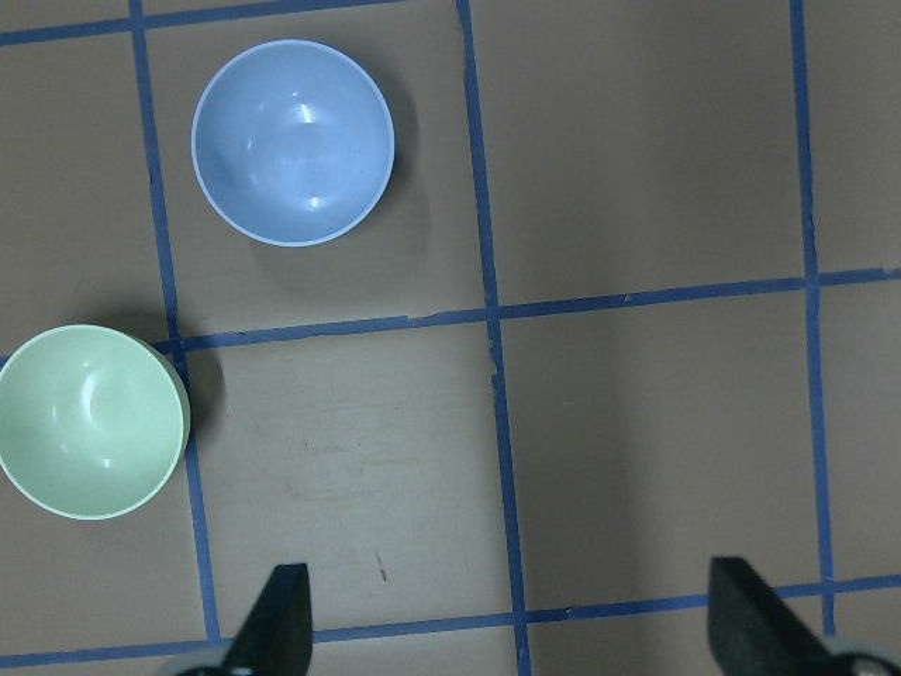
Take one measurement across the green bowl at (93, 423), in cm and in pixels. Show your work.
True span ≈ 13.4 cm
Edges: (95, 327), (95, 518)
Span in the image = 518 - 327 = 191 px
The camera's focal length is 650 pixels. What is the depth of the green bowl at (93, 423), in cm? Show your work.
Depth = focal length * true span / span in the image = 650 * 13.4 / 191 = 45.6 cm
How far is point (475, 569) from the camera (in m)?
0.509
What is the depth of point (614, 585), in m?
0.509
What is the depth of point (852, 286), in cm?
49.0
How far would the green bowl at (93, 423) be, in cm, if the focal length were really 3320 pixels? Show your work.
Depth = focal length * true span / span in the image = 3320 * 13.4 / 191 = 232.9 cm
